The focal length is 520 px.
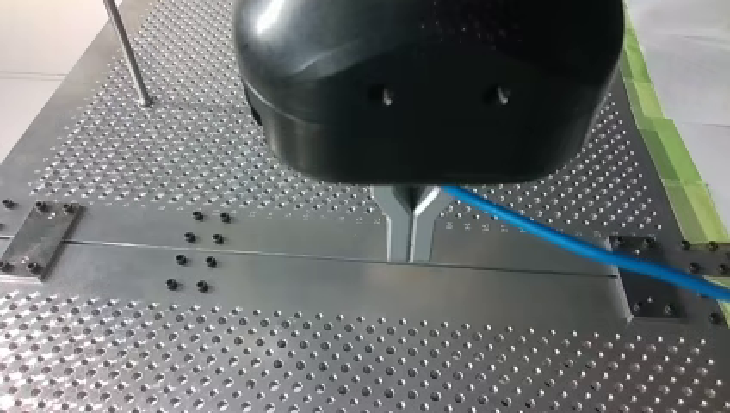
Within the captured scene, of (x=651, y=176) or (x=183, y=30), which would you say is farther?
(x=183, y=30)

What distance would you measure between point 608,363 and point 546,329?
0.059m

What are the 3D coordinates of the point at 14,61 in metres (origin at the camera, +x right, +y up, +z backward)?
(-1.226, 0.557, -1.797)

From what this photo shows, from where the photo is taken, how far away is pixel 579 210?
59.5cm

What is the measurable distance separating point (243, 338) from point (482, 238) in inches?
10.56

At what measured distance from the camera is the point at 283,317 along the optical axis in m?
0.498

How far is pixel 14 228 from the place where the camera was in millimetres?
560

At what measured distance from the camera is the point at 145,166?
2.054 feet

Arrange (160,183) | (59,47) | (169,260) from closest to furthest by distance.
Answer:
(169,260) → (160,183) → (59,47)

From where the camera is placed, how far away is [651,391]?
0.458 metres

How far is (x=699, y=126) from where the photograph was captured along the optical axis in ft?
2.289

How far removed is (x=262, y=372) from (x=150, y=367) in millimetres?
100

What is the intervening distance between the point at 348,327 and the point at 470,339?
4.51 inches

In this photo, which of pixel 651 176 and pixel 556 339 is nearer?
pixel 556 339

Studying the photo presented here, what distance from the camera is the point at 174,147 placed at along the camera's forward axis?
2.132 feet

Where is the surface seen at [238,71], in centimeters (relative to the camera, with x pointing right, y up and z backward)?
(-19.1, 21.9, -75.7)

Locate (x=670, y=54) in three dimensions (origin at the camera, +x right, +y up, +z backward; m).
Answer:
(0.469, 0.264, -0.821)

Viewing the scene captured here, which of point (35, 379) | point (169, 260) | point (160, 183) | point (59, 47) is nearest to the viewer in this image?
point (35, 379)

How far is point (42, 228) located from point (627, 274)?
612mm

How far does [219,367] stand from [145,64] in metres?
0.505

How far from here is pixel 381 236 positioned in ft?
1.851

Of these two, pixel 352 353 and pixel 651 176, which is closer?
pixel 352 353

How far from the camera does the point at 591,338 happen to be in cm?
49.0
